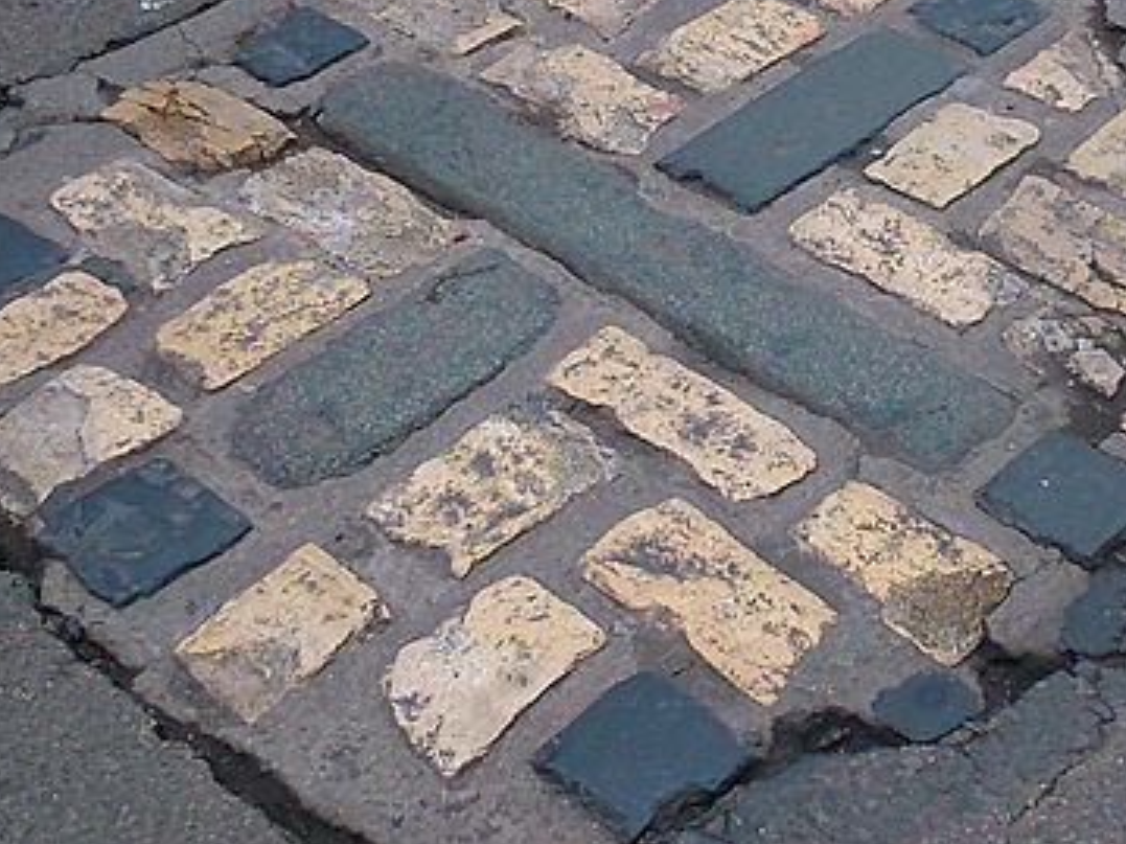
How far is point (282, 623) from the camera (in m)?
3.039
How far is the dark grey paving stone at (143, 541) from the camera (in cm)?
320.7
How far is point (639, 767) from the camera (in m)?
2.840
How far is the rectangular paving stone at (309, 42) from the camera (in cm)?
425.0
